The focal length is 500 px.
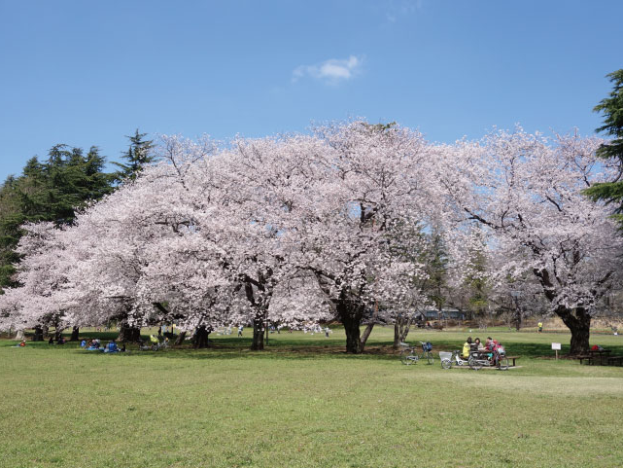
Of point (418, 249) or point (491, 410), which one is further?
point (418, 249)

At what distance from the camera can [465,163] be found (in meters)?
33.9

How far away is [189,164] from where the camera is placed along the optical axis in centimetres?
3814

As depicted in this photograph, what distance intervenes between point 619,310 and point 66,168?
5526 cm

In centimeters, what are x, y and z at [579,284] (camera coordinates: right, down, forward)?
(1561, 294, 2898)

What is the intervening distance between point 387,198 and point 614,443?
2270 cm

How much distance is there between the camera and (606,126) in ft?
84.7

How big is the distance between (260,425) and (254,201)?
916 inches

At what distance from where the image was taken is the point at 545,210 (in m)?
31.3

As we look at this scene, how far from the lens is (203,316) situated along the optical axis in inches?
1299

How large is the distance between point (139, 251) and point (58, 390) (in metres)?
18.5

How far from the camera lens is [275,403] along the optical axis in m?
13.8

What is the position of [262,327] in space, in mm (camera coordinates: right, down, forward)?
(-3352, 6446, 34741)

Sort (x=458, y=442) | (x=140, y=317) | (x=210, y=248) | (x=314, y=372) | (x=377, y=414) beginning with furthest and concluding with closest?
1. (x=140, y=317)
2. (x=210, y=248)
3. (x=314, y=372)
4. (x=377, y=414)
5. (x=458, y=442)

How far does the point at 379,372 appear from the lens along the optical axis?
2146cm

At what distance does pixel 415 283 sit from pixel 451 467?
96.1ft

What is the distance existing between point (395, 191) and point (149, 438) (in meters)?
23.6

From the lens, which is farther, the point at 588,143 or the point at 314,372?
the point at 588,143

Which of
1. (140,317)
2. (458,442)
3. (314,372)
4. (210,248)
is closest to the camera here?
(458,442)

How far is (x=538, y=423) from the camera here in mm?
11153

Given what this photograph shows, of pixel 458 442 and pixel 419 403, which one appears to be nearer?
pixel 458 442

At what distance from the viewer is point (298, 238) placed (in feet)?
101

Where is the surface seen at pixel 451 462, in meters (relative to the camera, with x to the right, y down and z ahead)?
(2.38, 3.87, 8.48)
